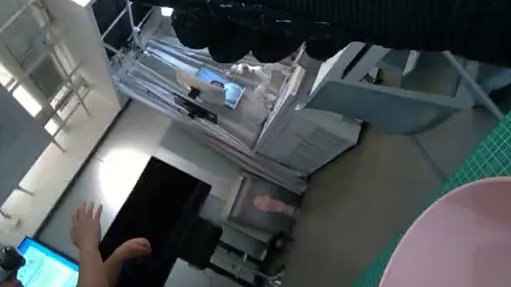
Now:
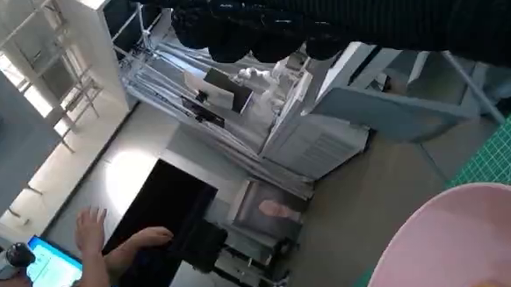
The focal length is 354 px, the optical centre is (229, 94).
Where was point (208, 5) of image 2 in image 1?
on the gripper
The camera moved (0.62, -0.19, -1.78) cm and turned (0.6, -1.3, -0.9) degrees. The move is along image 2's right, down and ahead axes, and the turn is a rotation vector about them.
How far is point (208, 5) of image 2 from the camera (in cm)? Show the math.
Same point in image 1: it moves with the camera, so can't triangulate
Depth by eye ≈ 9.0 cm
